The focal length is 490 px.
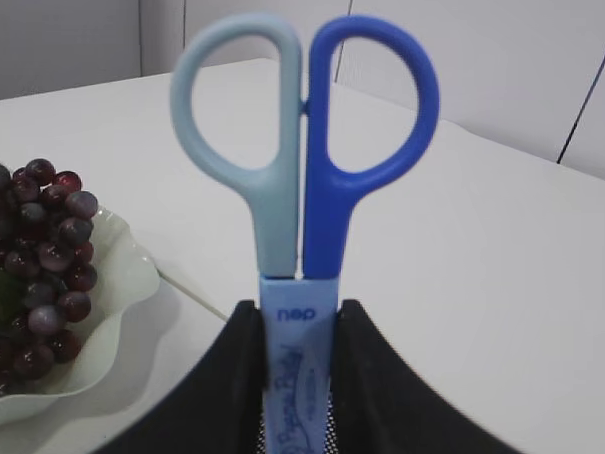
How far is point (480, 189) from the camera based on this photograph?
610 millimetres

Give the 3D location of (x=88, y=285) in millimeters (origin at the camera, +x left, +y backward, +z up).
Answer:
(128, -296, -35)

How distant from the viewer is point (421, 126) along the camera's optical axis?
0.101m

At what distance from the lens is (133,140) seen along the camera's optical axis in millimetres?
569

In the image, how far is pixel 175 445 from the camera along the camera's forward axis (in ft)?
0.213

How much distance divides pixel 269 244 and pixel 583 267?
18.92 inches

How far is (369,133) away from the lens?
0.717 metres

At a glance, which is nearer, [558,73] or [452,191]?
[452,191]

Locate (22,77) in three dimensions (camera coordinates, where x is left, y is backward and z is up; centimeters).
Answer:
(56.2, -98.0, 30.0)

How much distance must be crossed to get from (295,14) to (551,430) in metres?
0.829

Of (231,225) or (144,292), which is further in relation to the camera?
(231,225)

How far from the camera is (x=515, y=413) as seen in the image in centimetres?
32.0

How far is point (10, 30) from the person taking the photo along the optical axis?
0.922 m

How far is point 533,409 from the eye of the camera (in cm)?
32.6

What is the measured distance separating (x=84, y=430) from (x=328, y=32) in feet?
0.815

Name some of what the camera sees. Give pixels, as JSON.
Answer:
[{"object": "blue scissors", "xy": [304, 179]}]

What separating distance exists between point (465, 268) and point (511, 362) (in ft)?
0.368

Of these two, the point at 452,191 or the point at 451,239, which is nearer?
the point at 451,239
